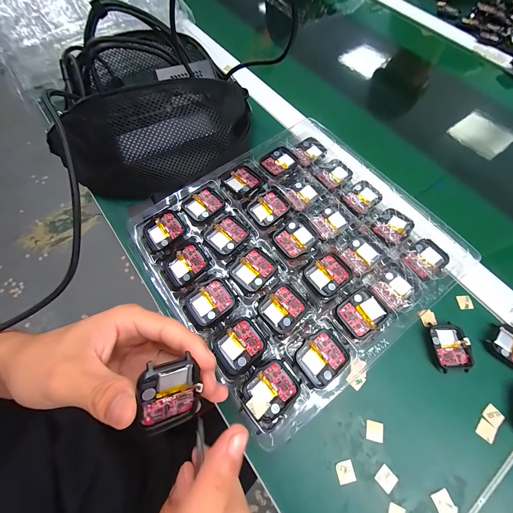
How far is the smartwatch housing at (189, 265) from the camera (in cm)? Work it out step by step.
Opposite edges: (169, 277), (202, 252)
Real span ≈ 4.4 cm
Apparent span = √((202 - 169)² + (277 - 252)²) = 41 px
Focal length ≈ 240 px
Distance = focal length × real span / apparent span = 240 × 4.4 / 41 = 25.8 cm
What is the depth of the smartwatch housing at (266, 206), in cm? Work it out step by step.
Opposite edges: (253, 220), (281, 196)
Real span ≈ 4.2 cm
Apparent span = √((281 - 253)² + (220 - 196)²) = 37 px
Distance = focal length × real span / apparent span = 240 × 4.2 / 37 = 27.2 cm
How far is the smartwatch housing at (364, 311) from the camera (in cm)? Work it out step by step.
Opposite edges: (345, 327), (378, 299)
Real span ≈ 4.2 cm
Apparent span = √((378 - 345)² + (327 - 299)²) = 43 px
Distance = focal length × real span / apparent span = 240 × 4.2 / 43 = 23.4 cm
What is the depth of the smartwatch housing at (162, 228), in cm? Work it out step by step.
Opposite edges: (147, 241), (179, 219)
Real span ≈ 4.3 cm
Apparent span = √((179 - 147)² + (241 - 219)²) = 39 px
Distance = focal length × real span / apparent span = 240 × 4.3 / 39 = 26.5 cm
